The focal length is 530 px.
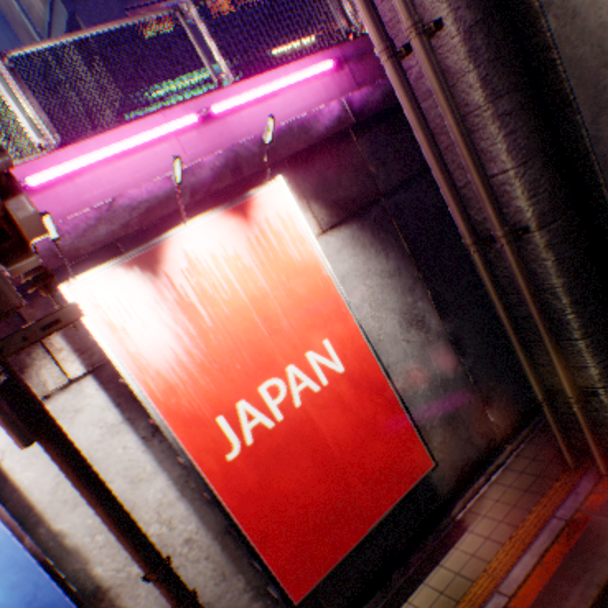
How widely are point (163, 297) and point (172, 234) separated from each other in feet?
2.23

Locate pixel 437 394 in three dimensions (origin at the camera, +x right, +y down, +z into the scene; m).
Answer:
(2.15, 1.46, 8.11)

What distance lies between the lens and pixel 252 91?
298 inches

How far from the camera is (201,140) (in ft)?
23.6

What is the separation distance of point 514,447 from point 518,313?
9.14ft

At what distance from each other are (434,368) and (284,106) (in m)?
4.44

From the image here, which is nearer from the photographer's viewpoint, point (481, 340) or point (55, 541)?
point (55, 541)

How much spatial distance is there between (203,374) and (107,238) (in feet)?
5.84

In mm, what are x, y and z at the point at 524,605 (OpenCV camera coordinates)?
(2660, 3646, 5779)

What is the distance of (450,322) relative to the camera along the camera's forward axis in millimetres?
8375

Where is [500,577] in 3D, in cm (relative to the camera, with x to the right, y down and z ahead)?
(256, 358, 633)

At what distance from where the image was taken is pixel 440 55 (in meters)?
6.24

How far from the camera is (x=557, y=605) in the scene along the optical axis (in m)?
5.54

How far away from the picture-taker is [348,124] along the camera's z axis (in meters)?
7.59

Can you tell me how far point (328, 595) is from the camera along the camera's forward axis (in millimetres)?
6943

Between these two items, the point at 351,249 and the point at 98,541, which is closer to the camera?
the point at 98,541

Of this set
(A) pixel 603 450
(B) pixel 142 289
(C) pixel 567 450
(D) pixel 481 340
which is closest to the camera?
(B) pixel 142 289

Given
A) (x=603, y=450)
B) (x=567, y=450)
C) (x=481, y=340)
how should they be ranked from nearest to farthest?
(x=603, y=450)
(x=567, y=450)
(x=481, y=340)

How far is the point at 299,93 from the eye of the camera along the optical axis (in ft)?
25.9

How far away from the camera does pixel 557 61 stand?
5940 millimetres

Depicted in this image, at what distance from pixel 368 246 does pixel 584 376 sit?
3.57 meters

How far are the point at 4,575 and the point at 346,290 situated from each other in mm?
4966

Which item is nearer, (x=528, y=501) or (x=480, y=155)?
(x=480, y=155)
